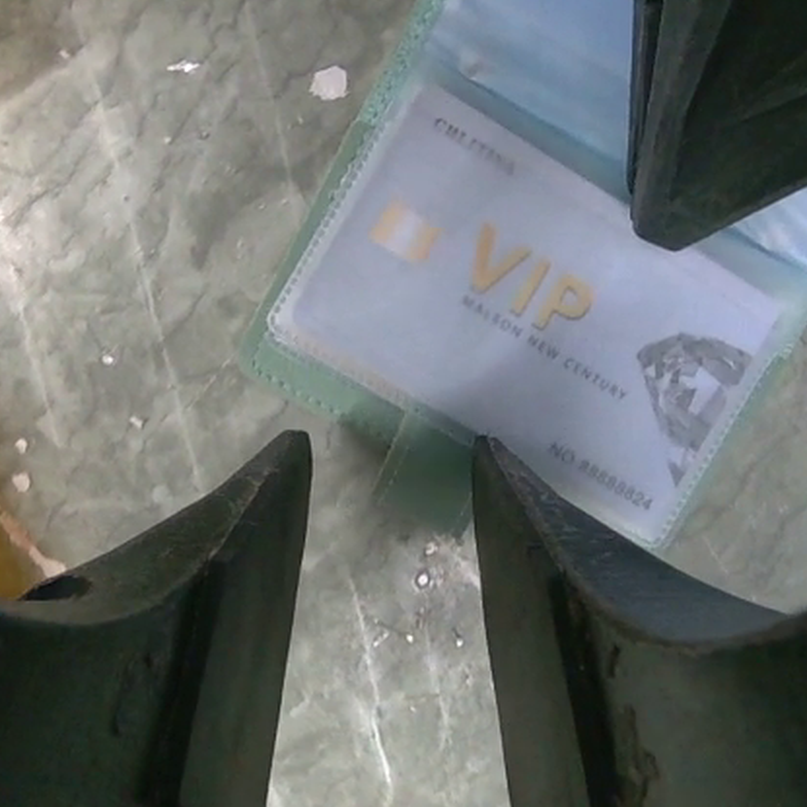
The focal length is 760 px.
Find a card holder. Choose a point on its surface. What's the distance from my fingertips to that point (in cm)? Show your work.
Where the fingertips would meet: pixel (403, 453), depth ≈ 14.9 cm
Card holder: pixel (469, 288), depth ≈ 15.2 cm
Ahead = object depth − fingertip depth = 15.2 − 14.9 = 0.3 cm
Right of the fingertips ≈ 1.3 cm
Down from the fingertips ≈ -3.2 cm
Straight-line distance = √(ahead² + right² + down²) = √(0.3² + 1.3² + (-3.2)²) = 3.5 cm
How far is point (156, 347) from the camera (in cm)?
16.6
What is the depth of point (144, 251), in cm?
16.3
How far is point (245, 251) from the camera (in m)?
0.162
